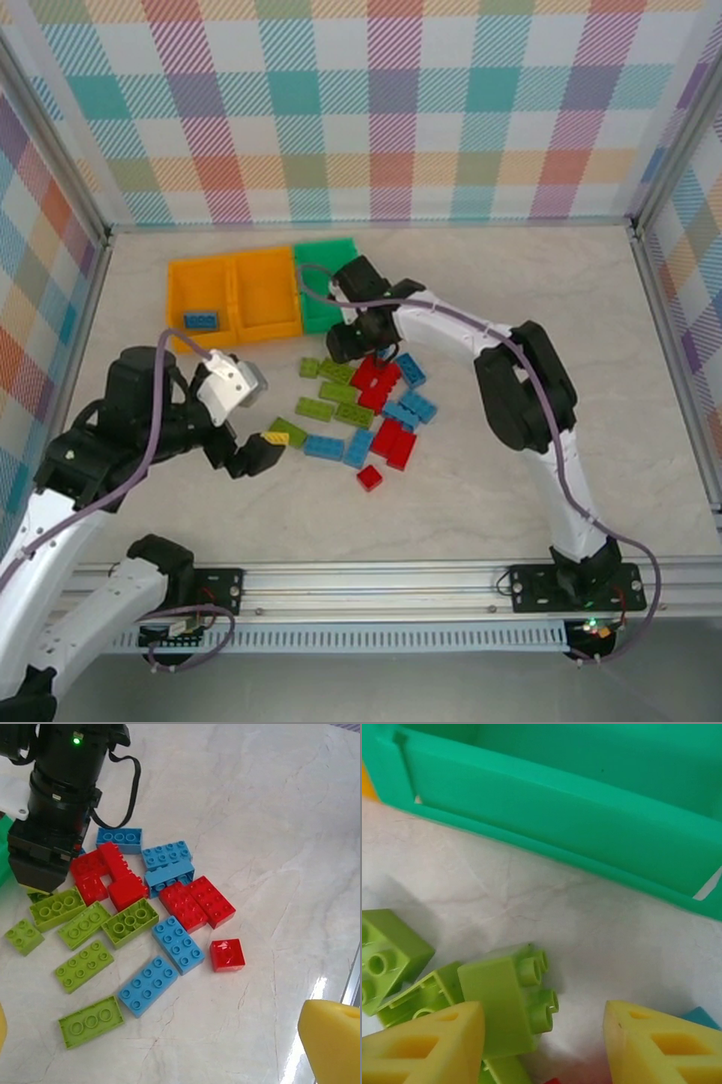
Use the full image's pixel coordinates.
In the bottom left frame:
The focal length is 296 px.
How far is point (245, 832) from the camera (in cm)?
44.5
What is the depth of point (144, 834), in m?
0.446
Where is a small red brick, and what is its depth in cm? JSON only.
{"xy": [226, 954], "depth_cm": 32.8}
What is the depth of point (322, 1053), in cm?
8.2
